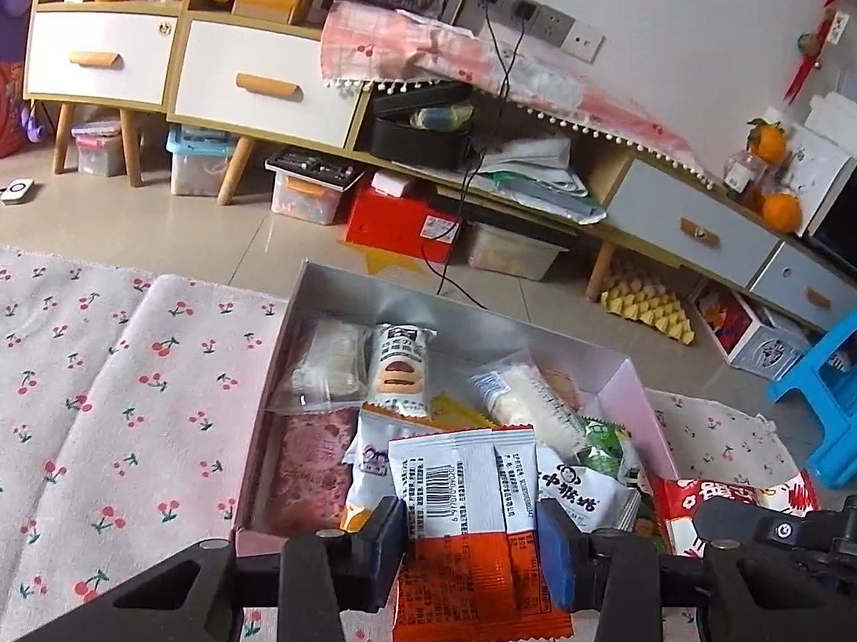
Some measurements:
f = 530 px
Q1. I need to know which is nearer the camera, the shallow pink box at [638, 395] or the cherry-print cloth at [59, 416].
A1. the cherry-print cloth

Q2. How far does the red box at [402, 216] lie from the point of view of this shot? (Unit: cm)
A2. approximately 103.4 centimeters

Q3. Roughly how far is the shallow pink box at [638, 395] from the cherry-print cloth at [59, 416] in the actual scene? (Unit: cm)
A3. approximately 37.4 centimeters

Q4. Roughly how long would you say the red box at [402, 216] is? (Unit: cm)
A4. approximately 22.9 centimeters

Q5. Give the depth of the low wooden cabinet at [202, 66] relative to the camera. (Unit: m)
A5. approximately 0.764 meters

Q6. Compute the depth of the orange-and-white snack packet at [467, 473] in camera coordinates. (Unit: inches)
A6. approximately 6.0 inches

